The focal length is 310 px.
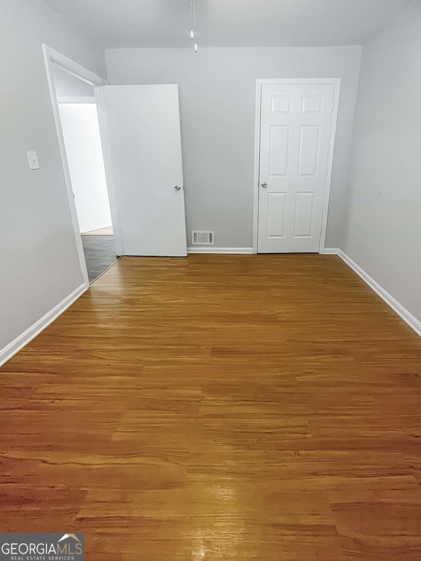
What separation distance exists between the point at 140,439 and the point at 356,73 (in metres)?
4.33

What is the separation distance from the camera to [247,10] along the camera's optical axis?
2691 mm

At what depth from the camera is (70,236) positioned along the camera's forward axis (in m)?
2.95

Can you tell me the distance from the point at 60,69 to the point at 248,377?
3217 millimetres

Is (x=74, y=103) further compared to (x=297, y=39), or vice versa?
(x=74, y=103)

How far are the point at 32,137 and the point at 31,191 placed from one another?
16.3 inches

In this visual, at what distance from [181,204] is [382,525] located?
3.60 m

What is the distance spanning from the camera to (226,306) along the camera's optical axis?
288 centimetres

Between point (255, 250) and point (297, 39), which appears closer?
point (297, 39)

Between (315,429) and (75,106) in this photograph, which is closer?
(315,429)

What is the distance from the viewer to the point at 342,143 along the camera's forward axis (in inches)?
151

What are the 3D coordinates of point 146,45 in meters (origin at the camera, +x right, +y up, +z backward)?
(-0.72, 2.66, -3.48)

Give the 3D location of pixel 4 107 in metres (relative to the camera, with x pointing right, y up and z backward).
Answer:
(-1.40, 1.18, -2.10)

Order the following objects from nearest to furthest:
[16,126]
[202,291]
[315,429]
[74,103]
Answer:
[315,429] < [16,126] < [202,291] < [74,103]

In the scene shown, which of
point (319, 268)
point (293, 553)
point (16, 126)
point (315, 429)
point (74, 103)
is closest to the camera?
point (293, 553)

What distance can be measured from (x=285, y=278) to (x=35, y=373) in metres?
2.56

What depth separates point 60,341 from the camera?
2.38 m

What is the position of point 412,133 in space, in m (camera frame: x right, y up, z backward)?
(1.68, 1.23, -2.57)

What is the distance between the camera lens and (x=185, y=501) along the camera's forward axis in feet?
4.08

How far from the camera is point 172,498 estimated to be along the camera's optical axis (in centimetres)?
125

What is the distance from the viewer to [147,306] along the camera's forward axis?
115 inches

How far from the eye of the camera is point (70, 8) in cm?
259

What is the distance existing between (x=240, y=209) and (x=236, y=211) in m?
0.06
